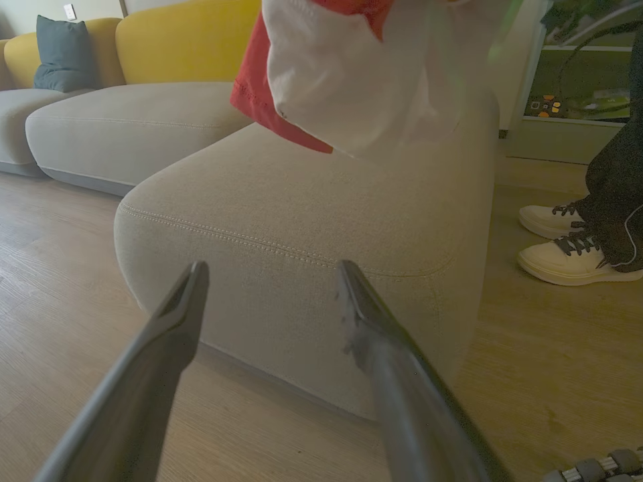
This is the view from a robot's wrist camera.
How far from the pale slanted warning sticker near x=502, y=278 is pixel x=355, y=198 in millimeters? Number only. not in this picture
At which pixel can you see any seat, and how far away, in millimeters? x=289, y=221, 418 mm
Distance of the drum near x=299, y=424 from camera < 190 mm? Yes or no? not in the image
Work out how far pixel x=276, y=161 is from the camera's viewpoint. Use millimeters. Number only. 531
